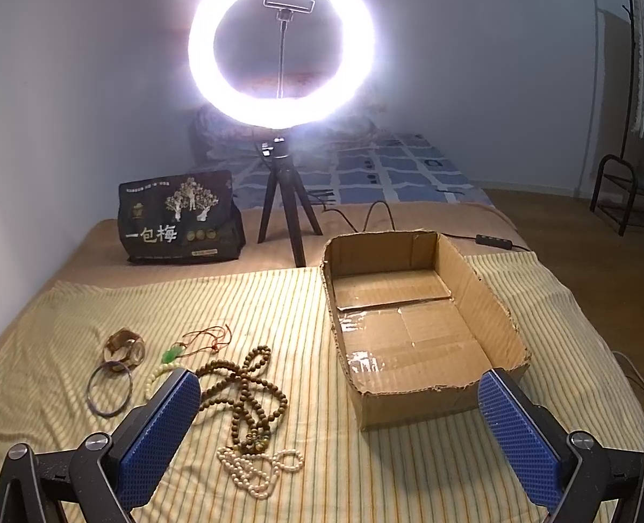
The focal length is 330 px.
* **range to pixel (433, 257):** 47.6 cm
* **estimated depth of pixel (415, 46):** 141.8 cm
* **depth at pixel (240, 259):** 56.5 cm
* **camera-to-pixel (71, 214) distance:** 62.6 cm
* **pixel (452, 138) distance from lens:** 166.7 cm
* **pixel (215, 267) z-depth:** 54.6 cm
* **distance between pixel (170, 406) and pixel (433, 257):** 44.7 cm
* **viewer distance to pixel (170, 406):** 8.6 cm
